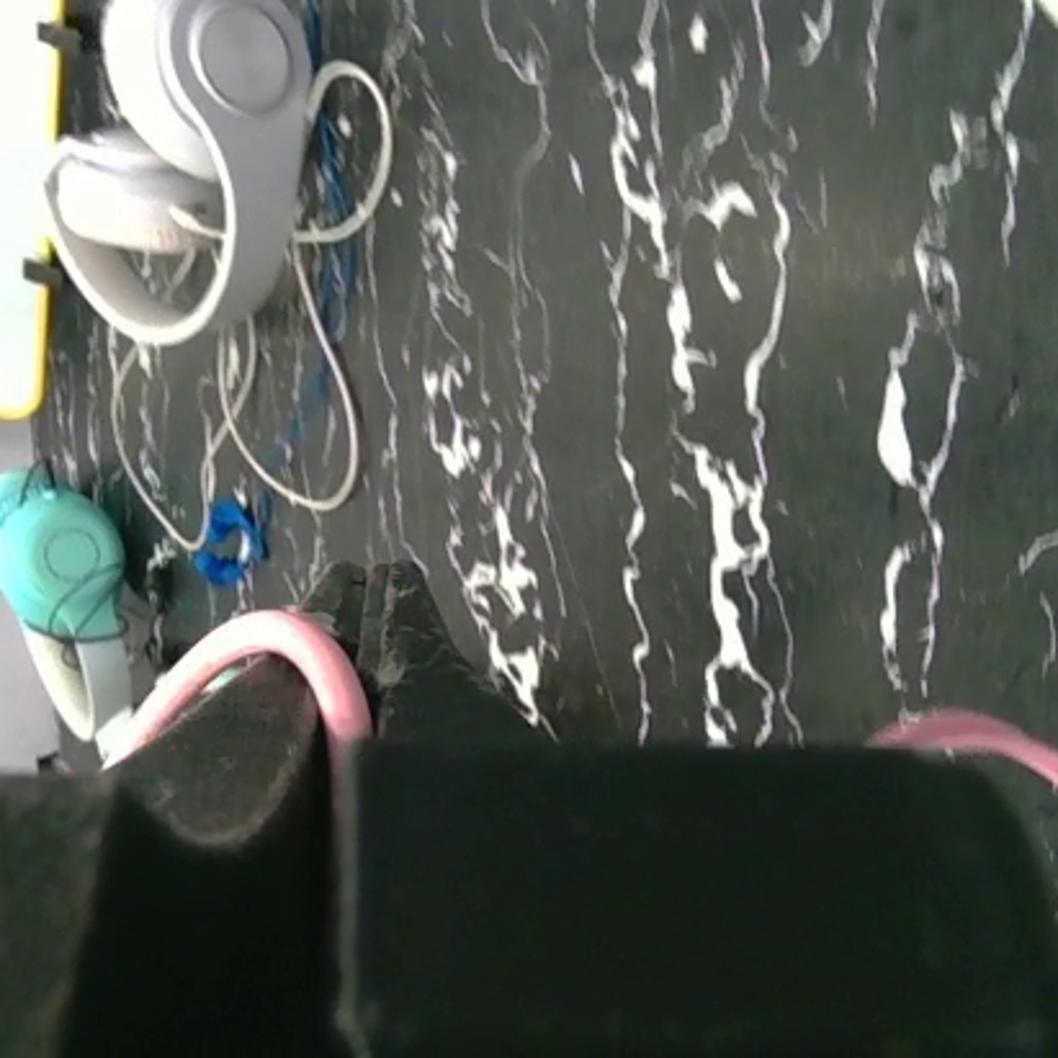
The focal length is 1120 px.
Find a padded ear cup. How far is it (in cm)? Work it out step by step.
Location: (57, 541)
Edges: (56, 490), (56, 634)
Apparent size = 634 - 490 = 144 px
True size ≈ 9.0 cm
Distance = focal length · true size / apparent size = 1120 · 9.0 / 144 = 70.0 cm
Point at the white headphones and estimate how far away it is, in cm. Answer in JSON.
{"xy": [186, 163], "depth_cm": 46.1}
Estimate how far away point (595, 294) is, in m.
0.350
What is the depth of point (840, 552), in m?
0.285
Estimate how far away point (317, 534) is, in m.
0.515
